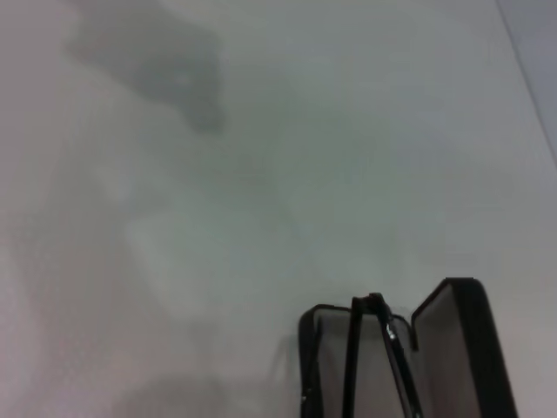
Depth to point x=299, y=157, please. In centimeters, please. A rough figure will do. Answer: The depth is 31 cm.
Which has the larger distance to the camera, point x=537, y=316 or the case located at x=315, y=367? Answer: Probably point x=537, y=316.
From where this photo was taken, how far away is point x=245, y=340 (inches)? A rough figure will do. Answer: It's roughly 9 in from the lens.
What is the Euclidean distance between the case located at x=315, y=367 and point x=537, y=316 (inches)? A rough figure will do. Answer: Just about 8 in.
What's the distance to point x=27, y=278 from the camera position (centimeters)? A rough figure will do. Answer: It's 21 cm away.
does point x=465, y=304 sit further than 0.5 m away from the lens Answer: No.
